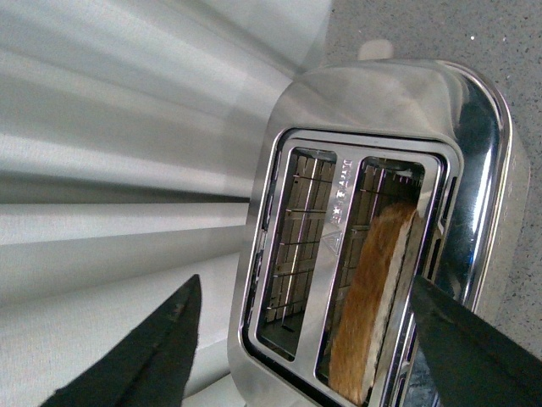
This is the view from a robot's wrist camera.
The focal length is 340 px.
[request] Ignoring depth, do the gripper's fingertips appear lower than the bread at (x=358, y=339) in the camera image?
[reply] no
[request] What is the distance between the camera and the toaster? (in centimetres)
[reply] 19.0 cm
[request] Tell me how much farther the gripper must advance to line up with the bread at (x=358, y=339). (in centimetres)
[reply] 5.1 cm
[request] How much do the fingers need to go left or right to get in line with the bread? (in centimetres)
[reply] right by 4.1 cm
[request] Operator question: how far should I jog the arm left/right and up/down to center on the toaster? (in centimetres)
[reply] right by 4.5 cm, then up by 0.9 cm
